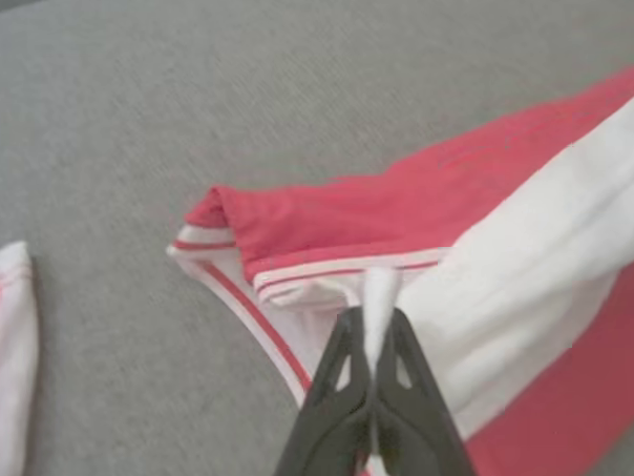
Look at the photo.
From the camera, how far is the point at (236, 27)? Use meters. 0.298
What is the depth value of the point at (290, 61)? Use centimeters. 27.9
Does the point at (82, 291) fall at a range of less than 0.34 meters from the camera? Yes
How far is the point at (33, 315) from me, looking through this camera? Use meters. 0.195
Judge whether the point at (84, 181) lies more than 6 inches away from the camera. Yes
